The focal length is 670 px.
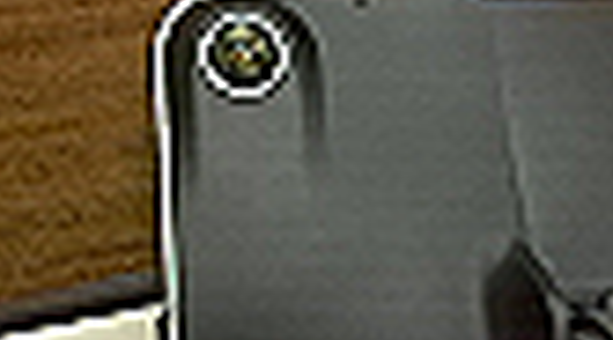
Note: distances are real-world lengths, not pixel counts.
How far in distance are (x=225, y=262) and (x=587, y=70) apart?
0.306 metres

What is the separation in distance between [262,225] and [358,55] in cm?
13.3

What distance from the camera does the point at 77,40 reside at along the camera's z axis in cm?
75.1

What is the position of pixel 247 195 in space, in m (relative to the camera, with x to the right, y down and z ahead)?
(-0.036, 0.017, 0.434)

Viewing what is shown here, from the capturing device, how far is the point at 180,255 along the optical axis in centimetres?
42.6

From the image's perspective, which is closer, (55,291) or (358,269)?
(358,269)

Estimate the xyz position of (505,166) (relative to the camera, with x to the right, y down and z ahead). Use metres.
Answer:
(0.137, -0.003, 0.447)

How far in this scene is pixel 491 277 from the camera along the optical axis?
421mm

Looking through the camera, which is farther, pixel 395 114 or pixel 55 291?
pixel 55 291

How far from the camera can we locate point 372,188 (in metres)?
0.439

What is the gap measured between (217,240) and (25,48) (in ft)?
1.389

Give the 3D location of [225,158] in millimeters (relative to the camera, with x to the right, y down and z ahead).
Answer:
(-50, -6, 439)

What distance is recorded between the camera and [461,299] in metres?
0.416

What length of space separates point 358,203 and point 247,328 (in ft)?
0.346

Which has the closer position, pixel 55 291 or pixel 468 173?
pixel 468 173

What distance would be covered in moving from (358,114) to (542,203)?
5.86 inches

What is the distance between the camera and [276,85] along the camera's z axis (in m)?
0.450

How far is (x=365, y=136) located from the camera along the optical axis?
0.448 m

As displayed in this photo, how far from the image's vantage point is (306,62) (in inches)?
18.02

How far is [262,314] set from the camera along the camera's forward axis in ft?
1.365

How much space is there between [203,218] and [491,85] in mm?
214
